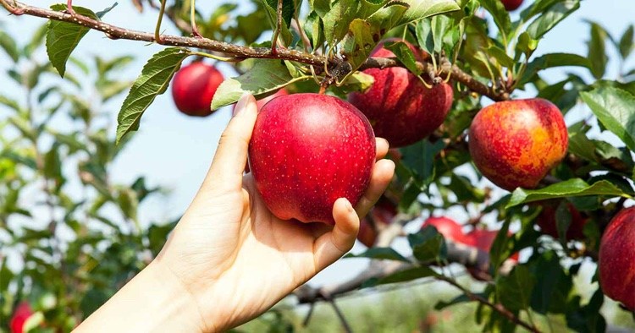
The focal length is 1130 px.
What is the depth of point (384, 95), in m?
0.798
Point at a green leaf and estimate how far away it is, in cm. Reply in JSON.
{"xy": [254, 82], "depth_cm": 71.3}
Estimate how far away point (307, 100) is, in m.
0.692
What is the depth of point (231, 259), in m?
0.770
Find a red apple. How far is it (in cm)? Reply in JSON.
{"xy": [310, 155], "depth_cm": 68.2}
